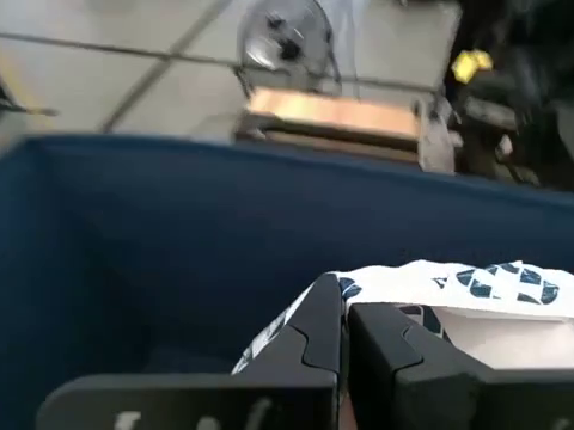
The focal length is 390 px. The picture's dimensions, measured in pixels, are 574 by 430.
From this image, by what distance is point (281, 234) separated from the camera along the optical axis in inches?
10.52

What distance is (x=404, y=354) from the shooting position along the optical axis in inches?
2.44

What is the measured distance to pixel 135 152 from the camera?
25.3 cm

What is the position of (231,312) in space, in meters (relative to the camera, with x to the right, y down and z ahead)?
(-0.049, 0.085, 0.340)

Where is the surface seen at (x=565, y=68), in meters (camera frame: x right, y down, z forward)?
(0.232, -0.122, 0.314)

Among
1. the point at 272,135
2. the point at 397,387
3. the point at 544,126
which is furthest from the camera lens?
the point at 272,135

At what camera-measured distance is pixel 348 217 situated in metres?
0.25

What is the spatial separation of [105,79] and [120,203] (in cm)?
228.5

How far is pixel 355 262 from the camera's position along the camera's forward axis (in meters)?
0.27

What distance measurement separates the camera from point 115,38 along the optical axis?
2.53 m

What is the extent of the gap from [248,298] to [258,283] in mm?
23

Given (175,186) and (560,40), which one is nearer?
(175,186)

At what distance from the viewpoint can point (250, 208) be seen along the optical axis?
0.850 feet

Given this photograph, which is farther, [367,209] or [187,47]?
[187,47]

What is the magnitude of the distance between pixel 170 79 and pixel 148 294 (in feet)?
6.99

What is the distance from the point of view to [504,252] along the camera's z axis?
0.778 ft

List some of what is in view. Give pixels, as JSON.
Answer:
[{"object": "packet", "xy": [486, 303]}]

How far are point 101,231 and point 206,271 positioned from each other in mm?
87
